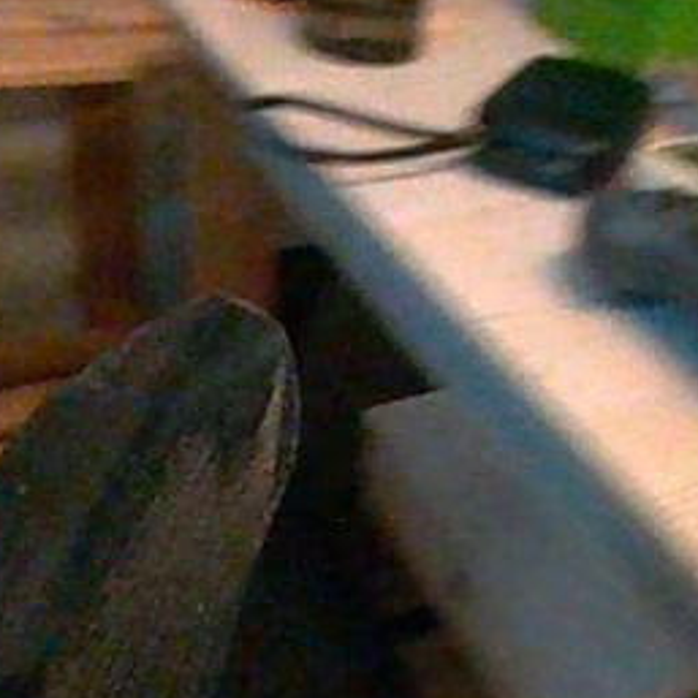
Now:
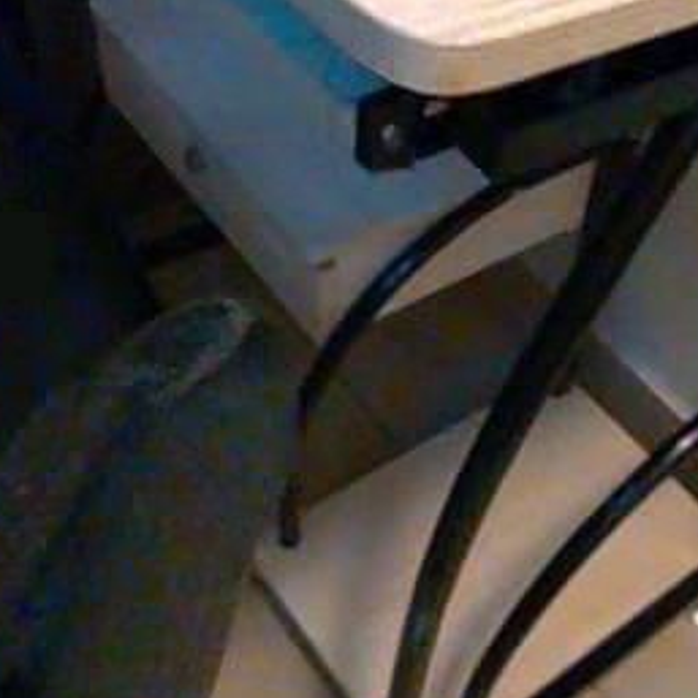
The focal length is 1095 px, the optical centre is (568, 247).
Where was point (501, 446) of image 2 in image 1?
out of view
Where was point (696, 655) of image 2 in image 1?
out of view
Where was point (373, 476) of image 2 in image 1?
out of view
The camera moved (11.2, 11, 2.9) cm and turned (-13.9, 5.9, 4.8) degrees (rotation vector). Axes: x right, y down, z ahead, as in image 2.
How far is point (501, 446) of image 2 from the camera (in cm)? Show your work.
Match in image 1: out of view, so can't triangulate
Depth ~ 48.4 cm
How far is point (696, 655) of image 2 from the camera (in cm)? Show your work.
Match in image 1: out of view, so can't triangulate
Depth ~ 89.0 cm
